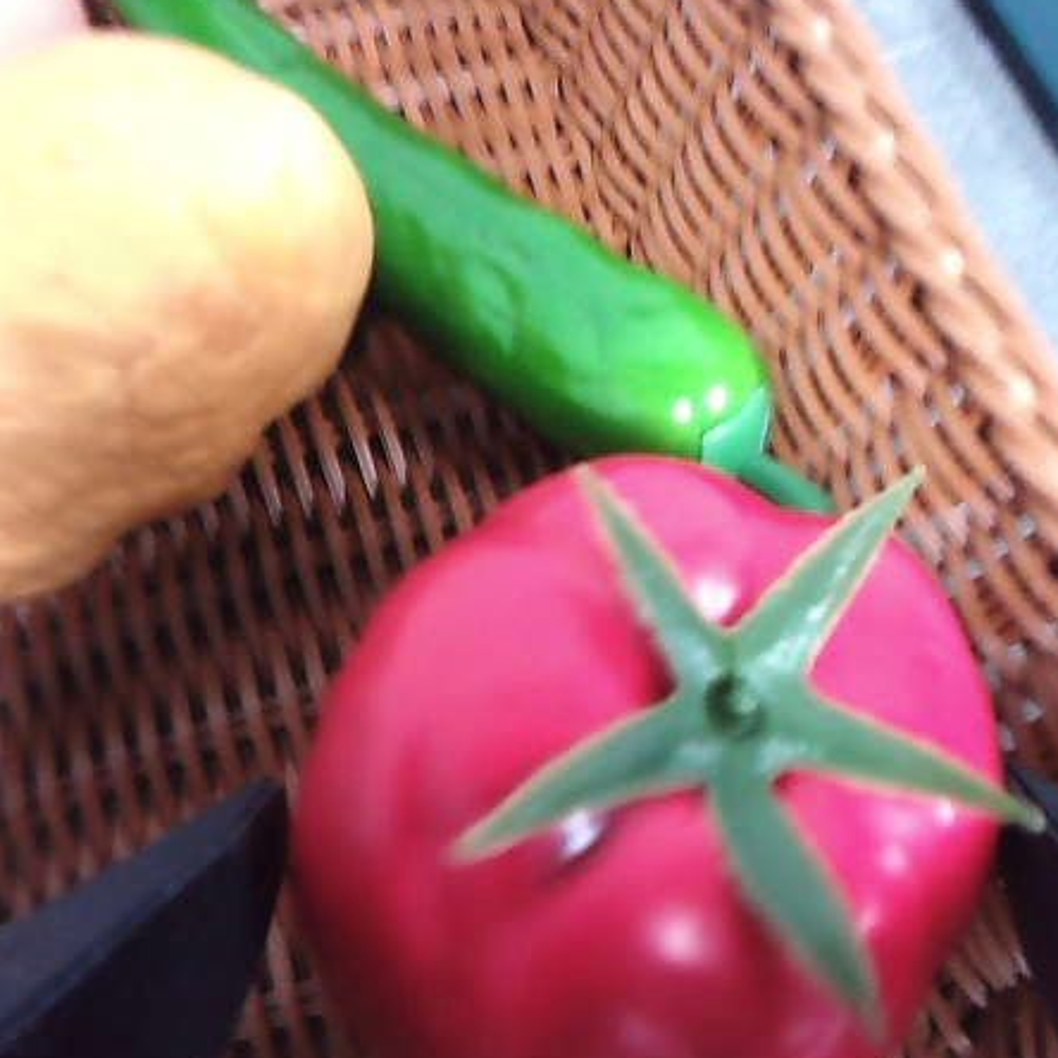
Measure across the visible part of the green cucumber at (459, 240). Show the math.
True size ≈ 2.8 cm
Opposite edges: (408, 317), (500, 181)
Size in pixels = √((500 − 408)² + (317 − 181)²) = 164 px
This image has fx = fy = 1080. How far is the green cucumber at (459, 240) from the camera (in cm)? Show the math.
Distance from the camera = focal length × true size / size in pixels = 1080 × 2.8 / 164 = 18.4 cm
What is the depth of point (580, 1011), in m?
0.10
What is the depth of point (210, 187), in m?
0.15
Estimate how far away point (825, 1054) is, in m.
0.10
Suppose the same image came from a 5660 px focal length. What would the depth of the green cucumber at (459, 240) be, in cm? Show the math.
Distance from the camera = focal length × true size / size in pixels = 5660 × 2.8 / 164 = 96.6 cm
